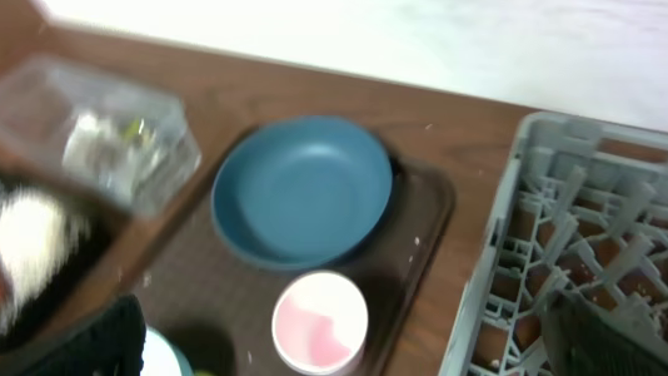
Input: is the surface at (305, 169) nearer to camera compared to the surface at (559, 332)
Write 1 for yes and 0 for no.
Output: 0
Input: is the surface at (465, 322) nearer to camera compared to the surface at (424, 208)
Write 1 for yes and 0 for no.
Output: 1
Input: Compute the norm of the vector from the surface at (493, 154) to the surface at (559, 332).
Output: It comes to 0.43 m.
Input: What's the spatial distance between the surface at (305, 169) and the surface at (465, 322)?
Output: ~0.28 m
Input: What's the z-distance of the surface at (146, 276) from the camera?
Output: Maybe 0.46 m.
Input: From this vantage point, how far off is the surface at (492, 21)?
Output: Roughly 0.46 m.
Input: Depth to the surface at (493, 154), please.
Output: That's 0.49 m.
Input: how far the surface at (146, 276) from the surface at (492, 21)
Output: Estimated: 0.49 m.
